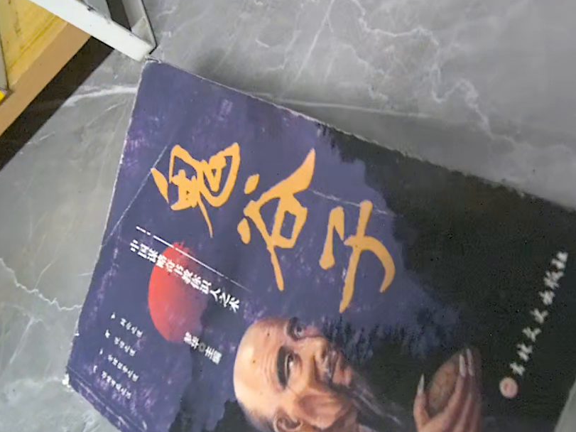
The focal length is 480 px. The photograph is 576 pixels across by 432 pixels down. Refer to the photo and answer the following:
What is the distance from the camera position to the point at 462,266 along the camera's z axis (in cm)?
14.2

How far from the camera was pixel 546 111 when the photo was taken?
155 mm

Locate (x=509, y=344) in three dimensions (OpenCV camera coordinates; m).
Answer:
(0.065, 0.035, 0.127)

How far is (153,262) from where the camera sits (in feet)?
0.76

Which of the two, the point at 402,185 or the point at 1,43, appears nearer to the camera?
the point at 402,185

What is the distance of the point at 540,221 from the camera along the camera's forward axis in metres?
0.13

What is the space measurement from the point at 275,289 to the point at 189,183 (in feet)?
0.21

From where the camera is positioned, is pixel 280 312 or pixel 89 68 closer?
pixel 280 312

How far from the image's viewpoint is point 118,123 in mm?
296

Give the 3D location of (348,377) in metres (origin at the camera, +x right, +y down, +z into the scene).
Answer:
(0.022, 0.053, 0.162)

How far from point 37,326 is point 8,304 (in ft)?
0.10

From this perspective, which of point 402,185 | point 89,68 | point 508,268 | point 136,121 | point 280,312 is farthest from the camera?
point 89,68

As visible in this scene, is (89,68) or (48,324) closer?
(48,324)

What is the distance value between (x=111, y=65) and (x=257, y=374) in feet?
0.65

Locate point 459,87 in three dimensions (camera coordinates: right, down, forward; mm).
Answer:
(65, -45, 177)

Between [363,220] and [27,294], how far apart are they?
22.8 centimetres

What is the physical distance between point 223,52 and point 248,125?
6.4cm

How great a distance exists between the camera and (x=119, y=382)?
23.2 centimetres

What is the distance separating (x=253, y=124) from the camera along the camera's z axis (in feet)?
0.68

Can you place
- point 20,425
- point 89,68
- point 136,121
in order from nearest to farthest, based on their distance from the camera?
point 136,121 < point 20,425 < point 89,68

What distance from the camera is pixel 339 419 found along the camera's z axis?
0.16 m

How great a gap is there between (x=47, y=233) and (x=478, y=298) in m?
0.26

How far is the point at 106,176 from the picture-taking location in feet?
0.96
